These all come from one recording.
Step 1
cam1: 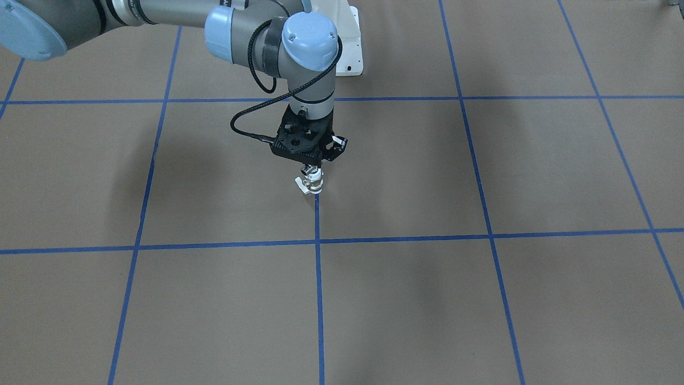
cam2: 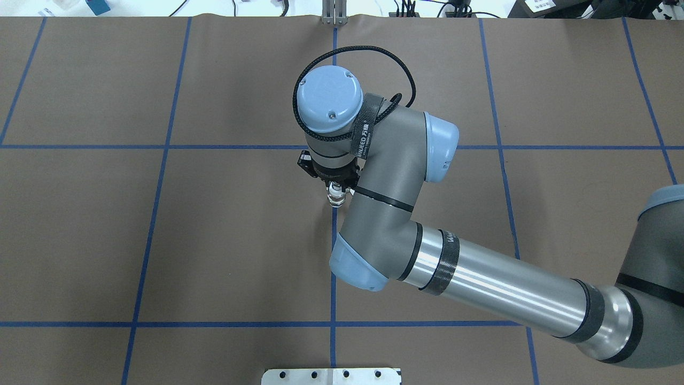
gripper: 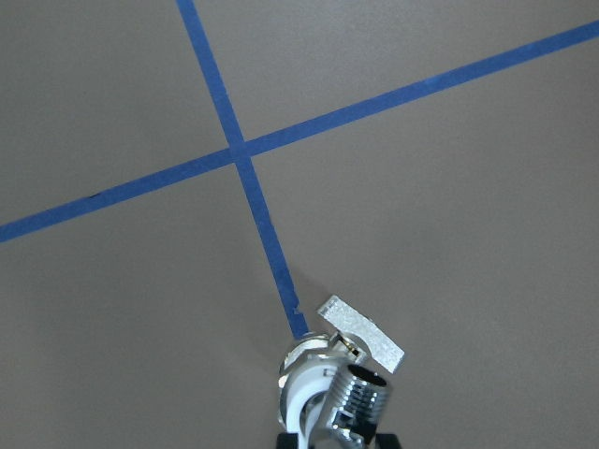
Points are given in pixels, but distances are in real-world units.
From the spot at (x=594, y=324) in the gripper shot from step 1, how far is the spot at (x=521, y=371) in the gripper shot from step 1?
5.3 centimetres

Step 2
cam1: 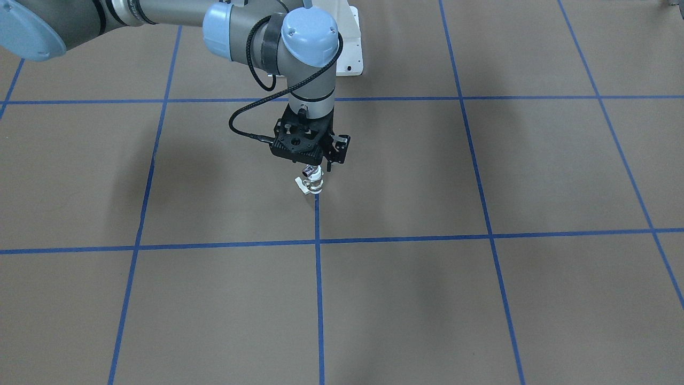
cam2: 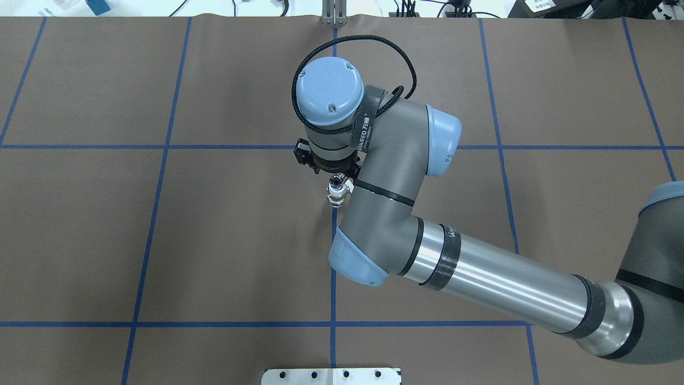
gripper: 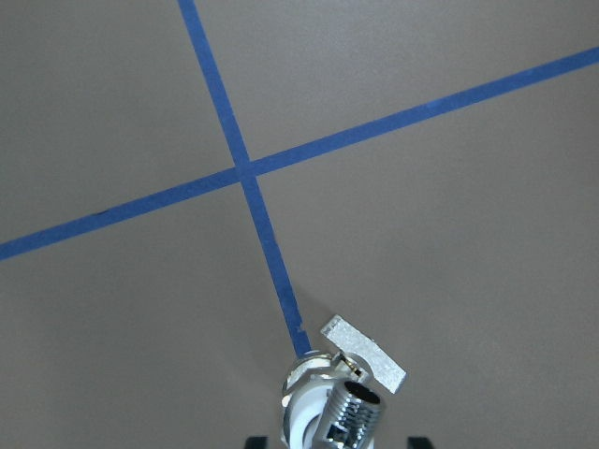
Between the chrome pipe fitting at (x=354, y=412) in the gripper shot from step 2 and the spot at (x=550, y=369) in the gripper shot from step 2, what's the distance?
17.0 centimetres

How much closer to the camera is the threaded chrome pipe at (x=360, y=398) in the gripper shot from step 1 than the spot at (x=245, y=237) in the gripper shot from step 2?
13.7 centimetres

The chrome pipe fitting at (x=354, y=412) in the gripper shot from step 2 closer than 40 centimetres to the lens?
yes

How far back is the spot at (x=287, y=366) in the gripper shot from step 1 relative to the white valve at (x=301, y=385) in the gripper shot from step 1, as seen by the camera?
4.4 centimetres

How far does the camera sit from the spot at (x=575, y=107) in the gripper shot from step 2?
27.2 centimetres

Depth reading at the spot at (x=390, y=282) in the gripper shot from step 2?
26.6 centimetres

